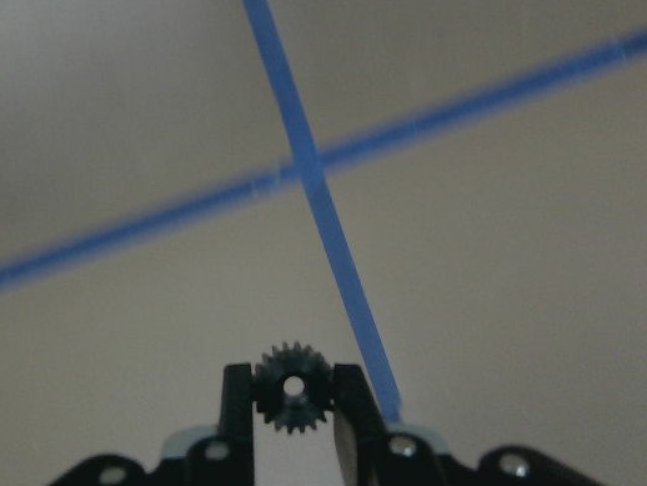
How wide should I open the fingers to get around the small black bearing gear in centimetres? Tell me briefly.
Approximately 1.9 cm.
